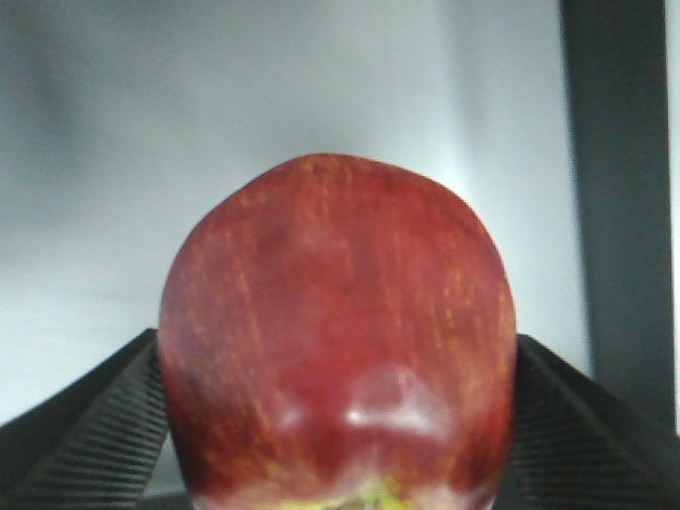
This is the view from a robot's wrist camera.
1. depth from camera for the spot at pixel [421, 225]
Give it in centimetres. Number only.
9.8
2. what is distance between the spot at pixel [119, 203] and the spot at pixel [360, 134]
Give it in centimetres. Number only.
11.8
3. Which is the closer of the two, the spot at pixel [87, 413] or the spot at pixel [119, 203]?
spot at pixel [87, 413]
